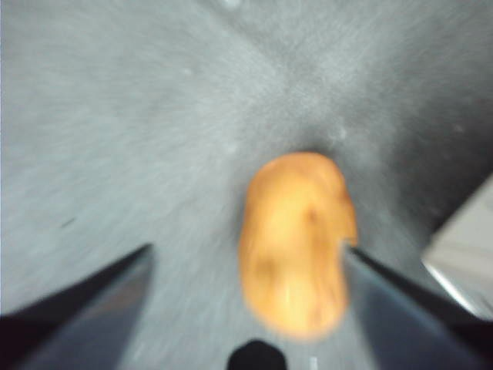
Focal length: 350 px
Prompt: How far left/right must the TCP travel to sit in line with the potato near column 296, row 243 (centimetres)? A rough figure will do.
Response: 2 centimetres to the right

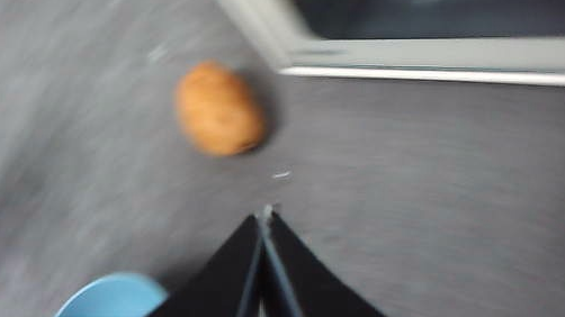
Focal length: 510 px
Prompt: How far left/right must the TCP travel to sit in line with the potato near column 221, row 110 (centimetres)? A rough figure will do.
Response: 4 centimetres to the left

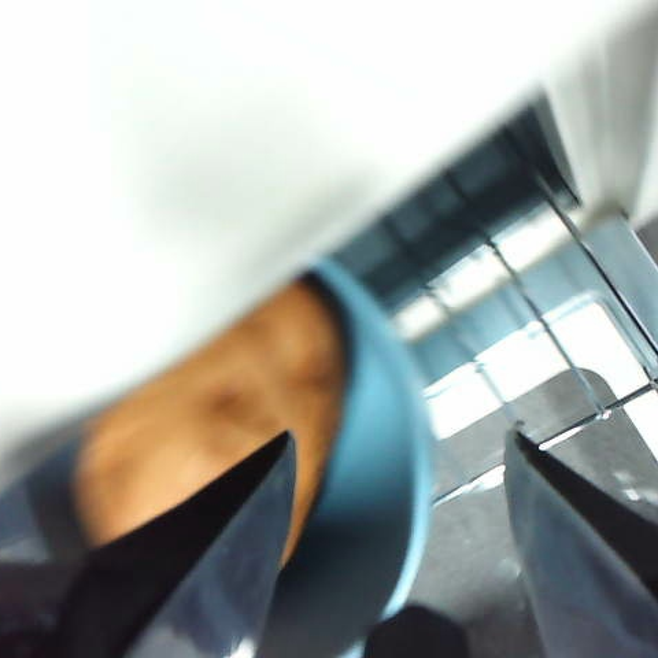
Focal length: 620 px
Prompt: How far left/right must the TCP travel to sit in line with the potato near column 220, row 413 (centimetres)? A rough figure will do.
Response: 5 centimetres to the left

